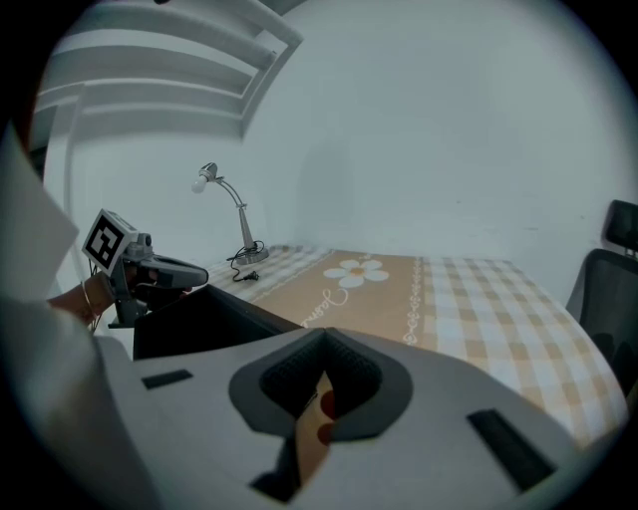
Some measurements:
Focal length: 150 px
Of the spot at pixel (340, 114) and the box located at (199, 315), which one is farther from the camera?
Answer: the spot at pixel (340, 114)
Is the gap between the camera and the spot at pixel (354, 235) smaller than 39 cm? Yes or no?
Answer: no
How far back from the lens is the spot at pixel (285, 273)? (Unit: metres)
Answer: 0.457 m
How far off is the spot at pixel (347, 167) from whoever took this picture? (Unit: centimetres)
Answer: 49.7 cm
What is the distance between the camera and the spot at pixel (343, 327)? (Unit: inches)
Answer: 8.7 in
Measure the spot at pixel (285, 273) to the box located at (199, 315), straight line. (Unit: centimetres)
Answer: 28.6 cm
